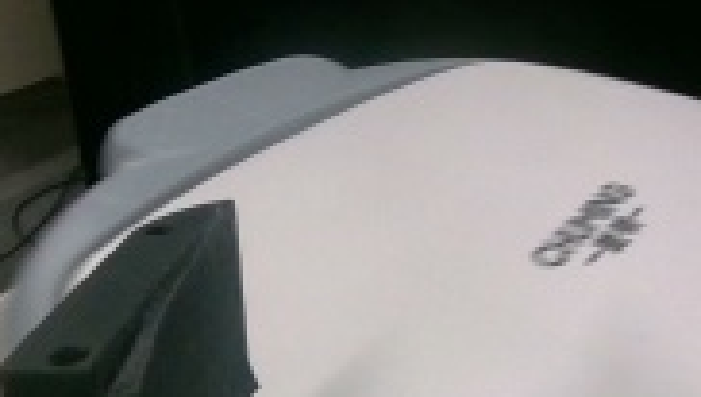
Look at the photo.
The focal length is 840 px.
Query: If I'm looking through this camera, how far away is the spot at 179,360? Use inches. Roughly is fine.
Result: Approximately 3 inches.
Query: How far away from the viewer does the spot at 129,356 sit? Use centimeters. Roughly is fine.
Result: The depth is 8 centimeters.
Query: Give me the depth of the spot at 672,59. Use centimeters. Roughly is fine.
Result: The depth is 118 centimeters.
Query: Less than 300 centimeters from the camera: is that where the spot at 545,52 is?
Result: yes
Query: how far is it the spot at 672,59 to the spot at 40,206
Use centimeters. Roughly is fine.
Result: It's about 137 centimeters.
